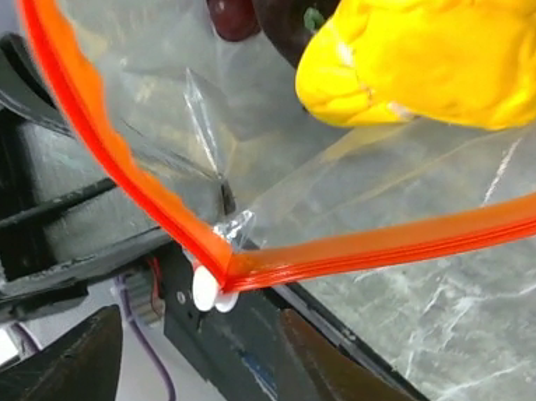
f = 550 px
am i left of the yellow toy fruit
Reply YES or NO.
YES

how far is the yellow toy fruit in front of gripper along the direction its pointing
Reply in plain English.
Something like 3.5 centimeters.

